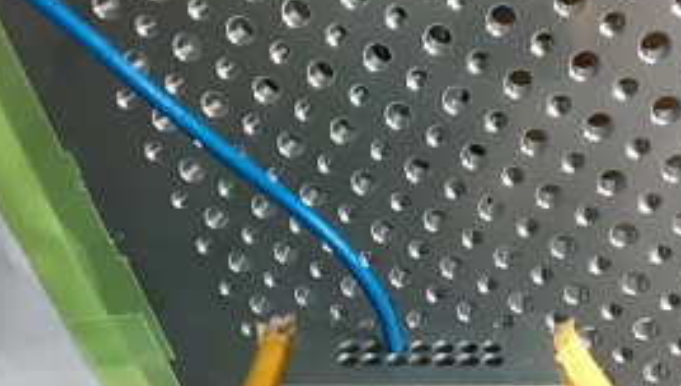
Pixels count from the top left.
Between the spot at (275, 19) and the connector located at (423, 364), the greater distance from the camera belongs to the spot at (275, 19).
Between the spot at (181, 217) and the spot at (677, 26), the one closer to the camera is the spot at (677, 26).
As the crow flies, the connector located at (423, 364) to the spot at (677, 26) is 155 mm.
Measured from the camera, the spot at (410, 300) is 284 mm away.
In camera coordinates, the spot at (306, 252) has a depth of 286 mm.
